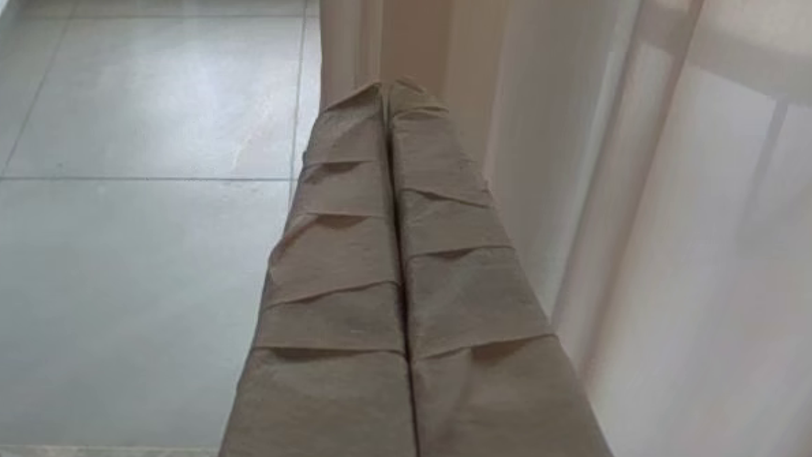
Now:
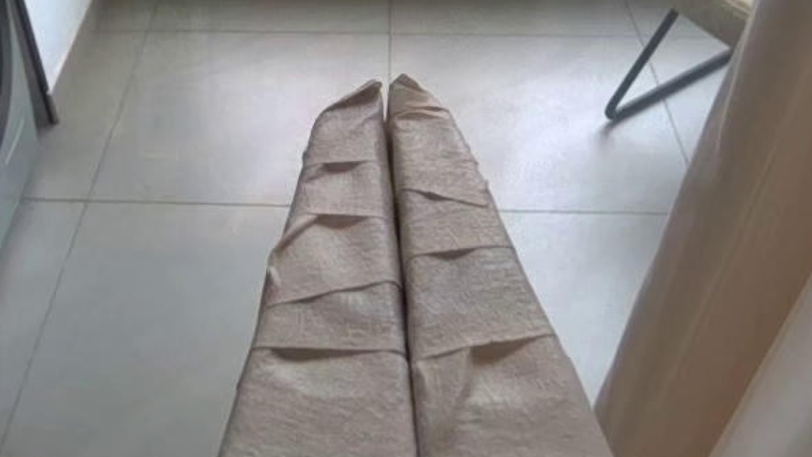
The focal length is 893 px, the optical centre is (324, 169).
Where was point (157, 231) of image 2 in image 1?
[67, 205]
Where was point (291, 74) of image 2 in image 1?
[210, 55]
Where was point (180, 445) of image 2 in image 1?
[75, 404]
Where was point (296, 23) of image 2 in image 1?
[215, 7]
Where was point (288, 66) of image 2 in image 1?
[204, 47]
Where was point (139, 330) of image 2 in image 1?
[43, 298]
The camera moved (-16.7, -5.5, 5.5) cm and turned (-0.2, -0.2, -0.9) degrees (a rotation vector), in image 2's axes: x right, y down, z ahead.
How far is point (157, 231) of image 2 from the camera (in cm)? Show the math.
Same point in image 1: (67, 205)
Lens distortion: small
Corrected for the turn = (67, 205) rotated by (0.2, 0.2, 0.9) degrees = (70, 198)
Parallax in x = 70 - 157 = -87 px
Pixels from centre = 70 - 324 = -254 px
Depth = (focal length * move right - pixels from centre * move ahead) / parallax = (893 * (-16.7) - (-254) * 5.5) / (-87) = (-14913.1 - (-1397)) / (-87) = -13516.1 / (-87) = 155.4 cm
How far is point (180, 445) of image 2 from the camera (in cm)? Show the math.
Same point in image 1: (75, 404)
Lens distortion: small
Corrected for the turn = (75, 404) rotated by (0.2, 0.2, 0.9) degrees = (75, 397)
Parallax in x = 75 - 180 = -105 px
Pixels from centre = 75 - 324 = -249 px
Depth = (focal length * move right - pixels from centre * move ahead) / parallax = (893 * (-16.7) - (-249) * 5.5) / (-105) = (-14913.1 - (-1369.5)) / (-105) = -13543.6 / (-105) = 129.0 cm
